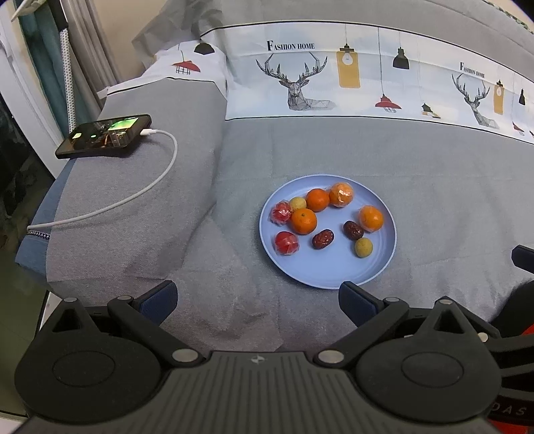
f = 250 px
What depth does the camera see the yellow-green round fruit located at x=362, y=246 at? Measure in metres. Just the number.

0.316

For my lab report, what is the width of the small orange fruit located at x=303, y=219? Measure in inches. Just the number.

1.4

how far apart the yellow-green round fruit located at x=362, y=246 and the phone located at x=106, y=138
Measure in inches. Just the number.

14.9

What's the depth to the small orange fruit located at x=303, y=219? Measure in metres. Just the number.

0.341

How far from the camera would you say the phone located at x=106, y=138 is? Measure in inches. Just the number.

10.8

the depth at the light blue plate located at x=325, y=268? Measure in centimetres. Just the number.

32.1

